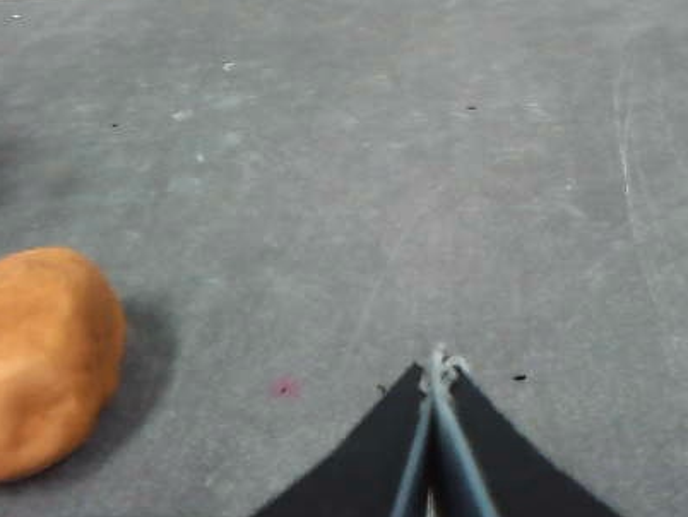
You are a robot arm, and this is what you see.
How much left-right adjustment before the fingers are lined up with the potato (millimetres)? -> I'd say 128 mm to the left.
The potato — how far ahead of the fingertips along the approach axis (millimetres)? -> 95 mm from the fingertips.
